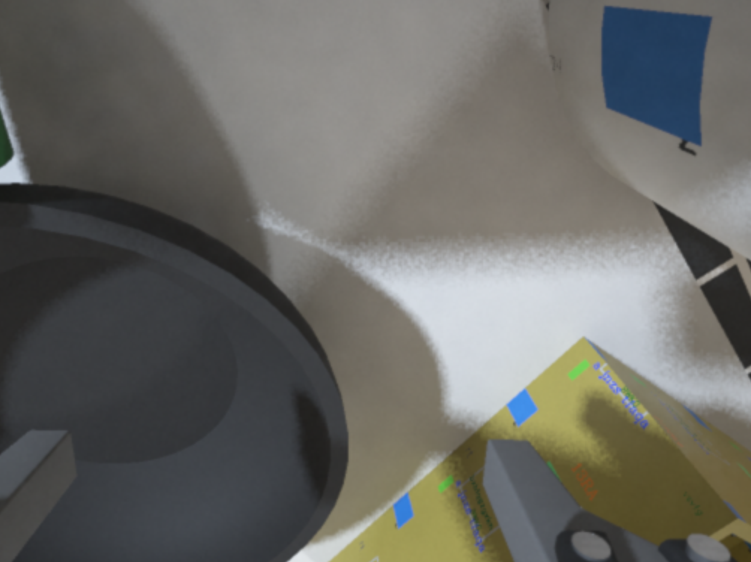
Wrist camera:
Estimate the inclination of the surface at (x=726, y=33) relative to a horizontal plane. 90°.
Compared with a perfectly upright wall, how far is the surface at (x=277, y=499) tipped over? 23°.
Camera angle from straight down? 33°.
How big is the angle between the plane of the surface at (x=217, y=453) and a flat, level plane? 30°.
